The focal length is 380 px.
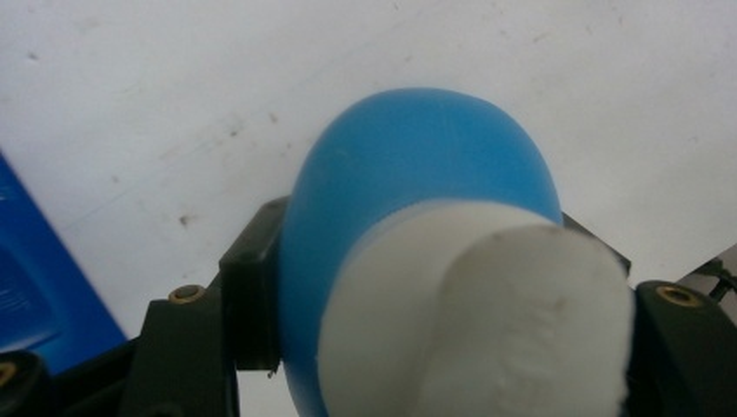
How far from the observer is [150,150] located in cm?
27.9

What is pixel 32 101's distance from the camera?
0.270 metres

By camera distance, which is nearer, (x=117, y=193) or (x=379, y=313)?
(x=379, y=313)

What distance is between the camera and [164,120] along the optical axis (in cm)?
27.8

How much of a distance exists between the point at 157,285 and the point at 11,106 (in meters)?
0.164

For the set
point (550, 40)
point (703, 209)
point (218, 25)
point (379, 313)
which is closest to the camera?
point (379, 313)

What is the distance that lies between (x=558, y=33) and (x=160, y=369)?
13.44 inches

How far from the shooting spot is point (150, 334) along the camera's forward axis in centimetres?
6.5

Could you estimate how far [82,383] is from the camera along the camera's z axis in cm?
6.8

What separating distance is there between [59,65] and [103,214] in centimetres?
11.1

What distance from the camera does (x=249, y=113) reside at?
0.282 m

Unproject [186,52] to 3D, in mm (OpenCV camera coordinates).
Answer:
(-134, -115, 276)

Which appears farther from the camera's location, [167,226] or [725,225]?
[725,225]

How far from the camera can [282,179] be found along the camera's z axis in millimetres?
288

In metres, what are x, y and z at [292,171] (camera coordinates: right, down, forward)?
(-0.058, -0.029, 0.288)

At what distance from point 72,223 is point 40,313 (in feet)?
0.243

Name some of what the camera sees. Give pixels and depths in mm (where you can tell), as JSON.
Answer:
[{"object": "white cap", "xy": [487, 320], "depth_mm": 55}, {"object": "blue bottle", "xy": [409, 174]}]

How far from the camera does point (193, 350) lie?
0.062m
